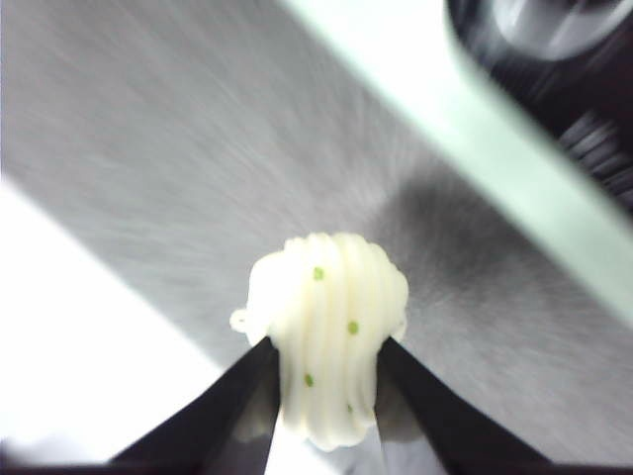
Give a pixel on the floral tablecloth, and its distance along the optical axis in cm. I'd need a view that shows the floral tablecloth, and this one doesn't.
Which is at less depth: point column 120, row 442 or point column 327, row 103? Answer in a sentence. Point column 327, row 103 is closest.
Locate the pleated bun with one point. column 326, row 336
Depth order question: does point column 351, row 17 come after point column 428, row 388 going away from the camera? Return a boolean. True
